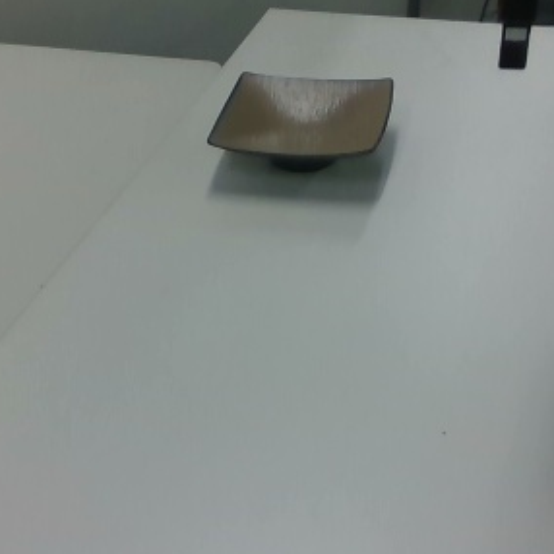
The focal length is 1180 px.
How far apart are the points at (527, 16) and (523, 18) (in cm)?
0.3
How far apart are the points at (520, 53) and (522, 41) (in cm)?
1.0
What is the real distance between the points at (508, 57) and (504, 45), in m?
0.011
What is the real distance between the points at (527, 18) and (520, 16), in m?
0.006
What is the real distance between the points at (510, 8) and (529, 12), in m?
0.015
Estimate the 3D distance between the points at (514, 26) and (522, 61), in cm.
3.3
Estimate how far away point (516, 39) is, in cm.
94.2
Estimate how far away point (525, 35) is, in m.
0.945
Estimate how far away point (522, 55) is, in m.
0.947
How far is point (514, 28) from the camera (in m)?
0.937
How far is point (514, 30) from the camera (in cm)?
93.8
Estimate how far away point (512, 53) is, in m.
0.950
